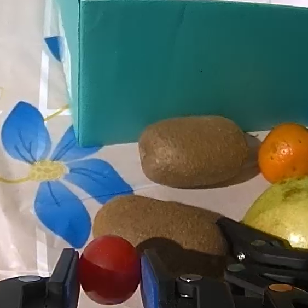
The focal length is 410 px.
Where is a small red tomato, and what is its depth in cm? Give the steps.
Location: (108, 275)
Endpoints: (109, 235), (109, 304)
Size in pixels = 304 - 235 = 69 px
Physical size: about 2.4 cm
Distance from the camera = focal length * physical size / size in pixels = 410 * 2.4 / 69 = 14.3 cm
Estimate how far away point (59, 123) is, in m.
0.27
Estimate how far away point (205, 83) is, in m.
0.23
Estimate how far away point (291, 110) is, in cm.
26.2
